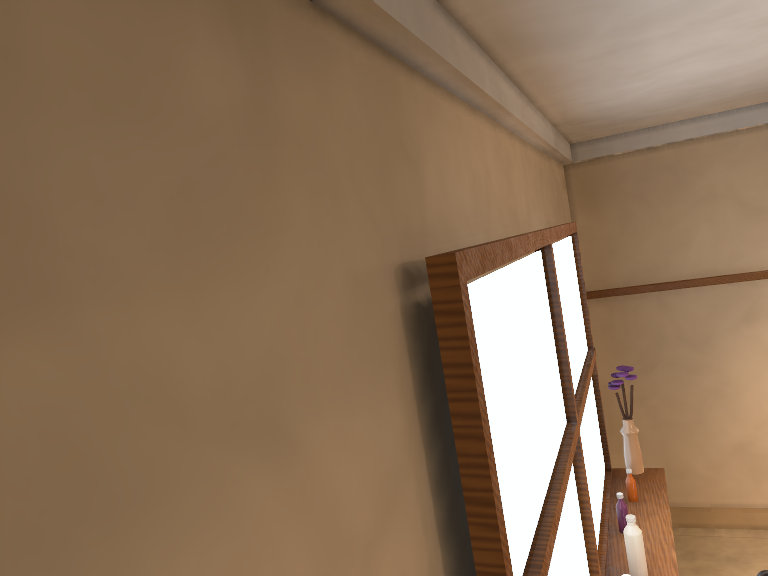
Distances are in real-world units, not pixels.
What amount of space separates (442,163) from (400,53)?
0.339 meters

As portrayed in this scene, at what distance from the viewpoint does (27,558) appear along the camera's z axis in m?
0.437

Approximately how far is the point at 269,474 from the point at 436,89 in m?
1.212

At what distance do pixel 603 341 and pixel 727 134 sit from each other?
1770 mm

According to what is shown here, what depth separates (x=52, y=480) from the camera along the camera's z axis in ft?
1.517

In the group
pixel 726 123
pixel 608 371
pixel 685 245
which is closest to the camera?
pixel 726 123

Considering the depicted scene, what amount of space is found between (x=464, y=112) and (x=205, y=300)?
4.682ft

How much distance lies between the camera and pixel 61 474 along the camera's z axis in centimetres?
47.0

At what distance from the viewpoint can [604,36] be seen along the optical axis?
193.4 cm

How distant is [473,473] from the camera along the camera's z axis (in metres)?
1.147

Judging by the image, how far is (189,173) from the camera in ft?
2.145

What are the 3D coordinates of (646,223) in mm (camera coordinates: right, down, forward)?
(2018, -496, 4578)

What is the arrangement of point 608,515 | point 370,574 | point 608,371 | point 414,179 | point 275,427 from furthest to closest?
1. point 608,371
2. point 608,515
3. point 414,179
4. point 370,574
5. point 275,427

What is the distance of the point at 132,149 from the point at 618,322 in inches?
184.44

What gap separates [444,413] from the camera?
4.376ft

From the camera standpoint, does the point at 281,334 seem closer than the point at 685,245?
Yes

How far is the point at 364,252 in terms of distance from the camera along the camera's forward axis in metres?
1.050

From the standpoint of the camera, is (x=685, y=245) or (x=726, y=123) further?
(x=685, y=245)

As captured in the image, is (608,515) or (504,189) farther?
(608,515)

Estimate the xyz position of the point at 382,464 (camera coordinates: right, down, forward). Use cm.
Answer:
(-0.3, 29.9, 100.7)

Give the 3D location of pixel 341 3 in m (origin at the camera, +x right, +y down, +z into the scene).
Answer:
(-0.072, -0.482, 1.010)

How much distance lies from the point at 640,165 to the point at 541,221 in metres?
1.851

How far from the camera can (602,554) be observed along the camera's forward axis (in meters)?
2.810
